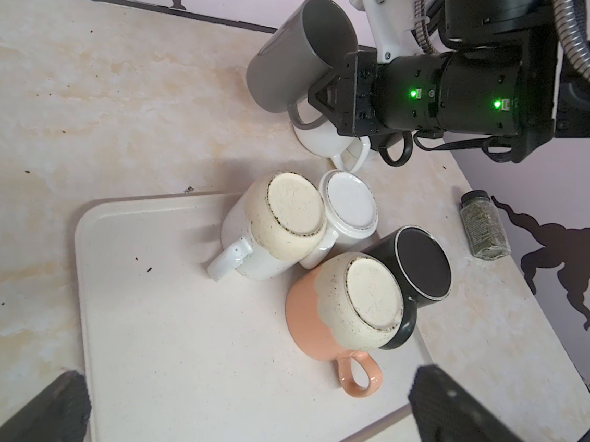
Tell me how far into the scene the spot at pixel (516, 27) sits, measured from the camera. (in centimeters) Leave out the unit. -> 22.0
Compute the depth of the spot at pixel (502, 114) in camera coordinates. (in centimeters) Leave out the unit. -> 24.1
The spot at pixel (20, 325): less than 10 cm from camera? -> no
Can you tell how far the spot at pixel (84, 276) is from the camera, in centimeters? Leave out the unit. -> 30.0
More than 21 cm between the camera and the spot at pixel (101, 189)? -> yes
